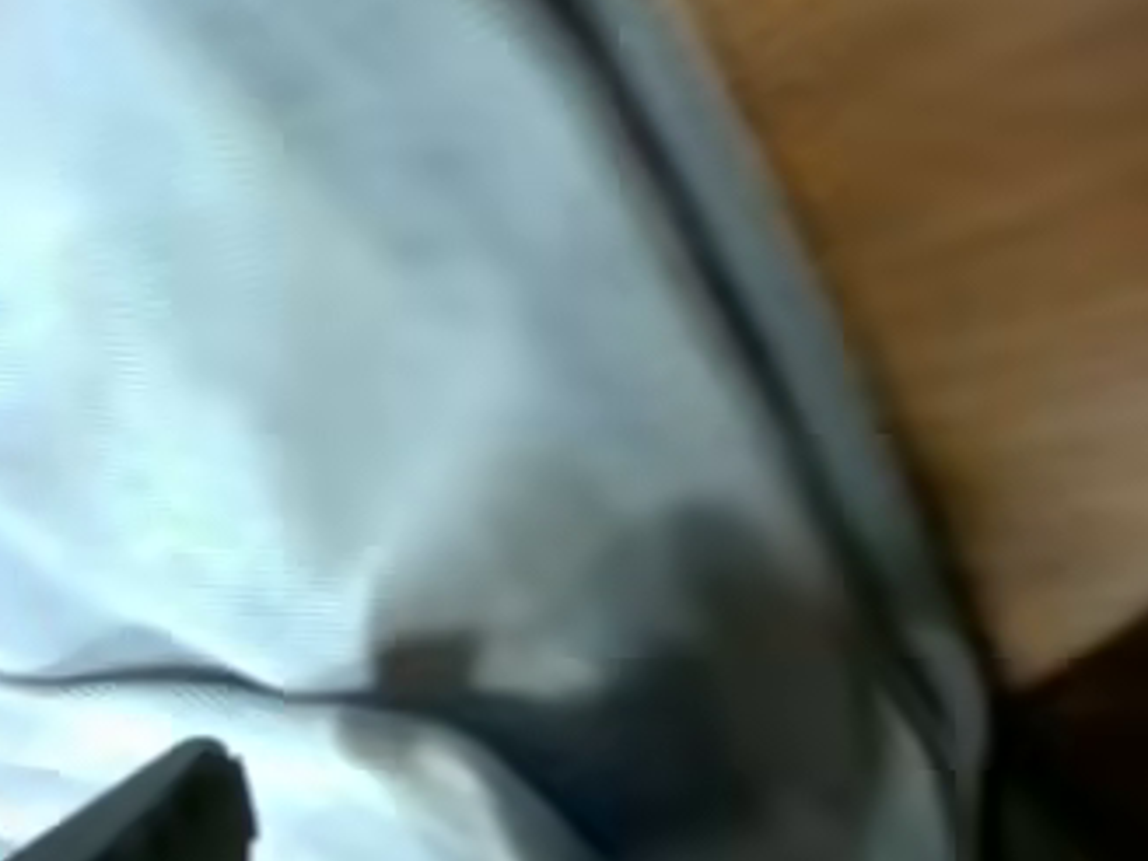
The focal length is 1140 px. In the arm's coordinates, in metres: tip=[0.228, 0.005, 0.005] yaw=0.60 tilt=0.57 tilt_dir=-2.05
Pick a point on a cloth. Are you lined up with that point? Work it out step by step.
Cloth: pixel (218, 428)
Going straight down, the gripper lands at: (672, 700)
Gap right in the picture ~ -0.055 m
Gap up in the picture ~ 0.008 m
Picture right, in the arm's axes = (cos(yaw), sin(yaw)) = (cos(0.60), sin(0.60)) = (0.825, 0.565)
Picture up, in the arm's axes = (-sin(yaw), cos(yaw)) = (-0.565, 0.825)
Move = gap right * picture right + gap up * picture up = -0.055 * (0.825, 0.565) + 0.008 * (-0.565, 0.825) = (-0.050, -0.024) m
Goal = tip + move = (0.228, 0.005) + (-0.050, -0.024) = (0.178, -0.019) m
Length of the move = sqrt((-0.050)**2 + (-0.024)**2) = 0.055 m
Lined up (within 0.02 m)? 0.055 >= 0.02, so no
